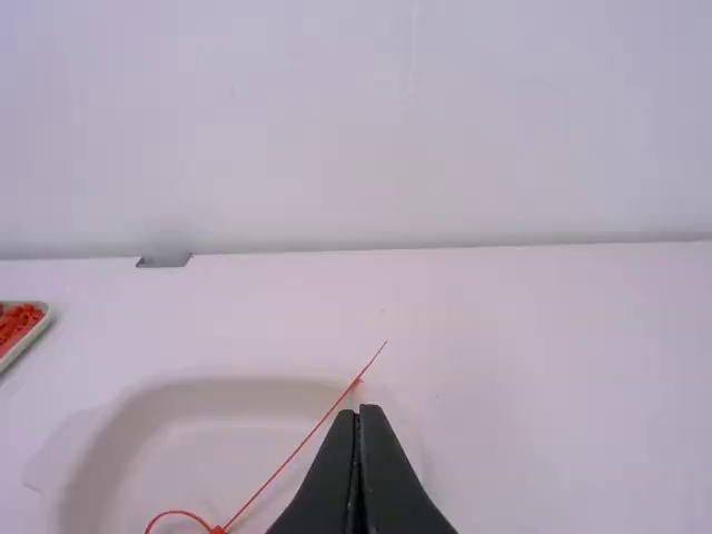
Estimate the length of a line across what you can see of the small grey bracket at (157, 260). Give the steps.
Real size ≈ 6.8 cm
Endpoints: (138, 260), (188, 260)
Size in the image = 188 - 138 = 50 px
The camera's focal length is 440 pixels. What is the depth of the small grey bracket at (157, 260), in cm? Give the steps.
Depth = focal length · real size / size in the image = 440 · 6.8 / 50 = 59.8 cm
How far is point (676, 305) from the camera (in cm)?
45.9
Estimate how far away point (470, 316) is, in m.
0.449
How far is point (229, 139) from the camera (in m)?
0.523
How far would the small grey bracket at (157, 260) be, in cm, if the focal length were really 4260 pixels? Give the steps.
Depth = focal length · real size / size in the image = 4260 · 6.8 / 50 = 579.4 cm
